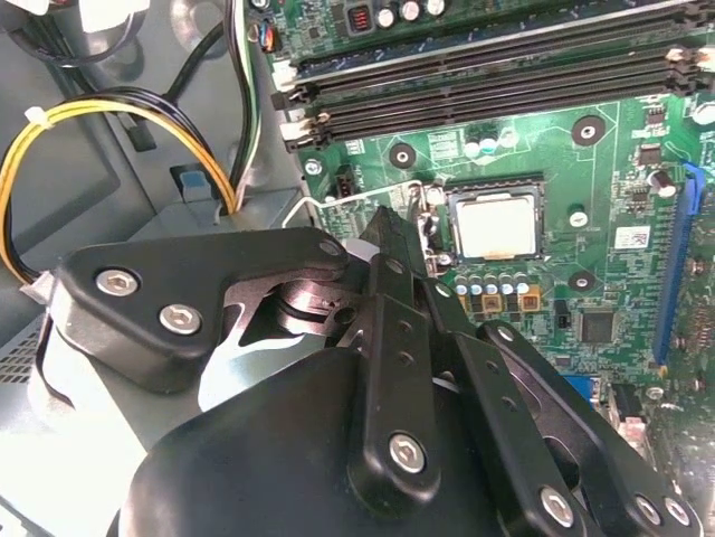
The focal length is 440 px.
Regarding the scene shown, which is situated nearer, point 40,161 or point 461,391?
point 461,391

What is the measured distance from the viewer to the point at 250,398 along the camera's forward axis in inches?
2.80

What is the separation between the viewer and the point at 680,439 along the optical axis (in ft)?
0.67

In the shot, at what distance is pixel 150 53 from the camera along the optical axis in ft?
0.69

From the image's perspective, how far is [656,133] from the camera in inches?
6.67

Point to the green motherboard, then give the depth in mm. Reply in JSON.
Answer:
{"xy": [626, 168], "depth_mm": 180}

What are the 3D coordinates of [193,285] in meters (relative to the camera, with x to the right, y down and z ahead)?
(-0.030, 0.004, 0.082)

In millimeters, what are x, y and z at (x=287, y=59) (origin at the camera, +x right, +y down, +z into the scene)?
(-29, -87, 187)

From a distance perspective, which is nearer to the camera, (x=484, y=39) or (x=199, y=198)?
(x=484, y=39)

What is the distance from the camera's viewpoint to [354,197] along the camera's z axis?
0.22 metres

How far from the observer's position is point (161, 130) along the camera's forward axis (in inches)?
9.28

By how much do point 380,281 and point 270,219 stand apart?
0.11 metres

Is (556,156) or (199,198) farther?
(199,198)

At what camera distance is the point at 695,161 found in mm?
172

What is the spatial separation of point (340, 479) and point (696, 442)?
0.645ft

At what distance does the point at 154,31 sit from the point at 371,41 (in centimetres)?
10.7

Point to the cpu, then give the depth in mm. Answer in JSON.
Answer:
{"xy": [497, 227], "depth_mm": 203}

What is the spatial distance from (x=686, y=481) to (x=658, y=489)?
15.9cm

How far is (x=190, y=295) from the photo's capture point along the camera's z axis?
0.08 meters
